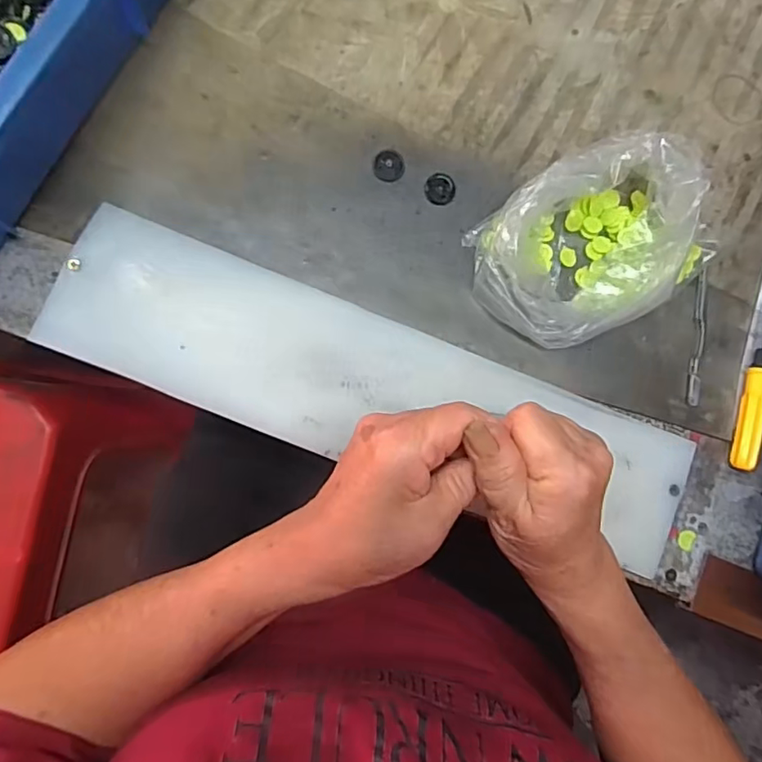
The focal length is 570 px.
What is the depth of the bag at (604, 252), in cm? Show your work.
Endpoints: (475, 299), (709, 181)
Actual span ≈ 16.5 cm
Span in pixels = √((709 - 475)² + (299 - 181)²) = 262 px
Distance from the camera = focal length · actual span / span in pixels = 570 · 16.5 / 262 = 35.9 cm
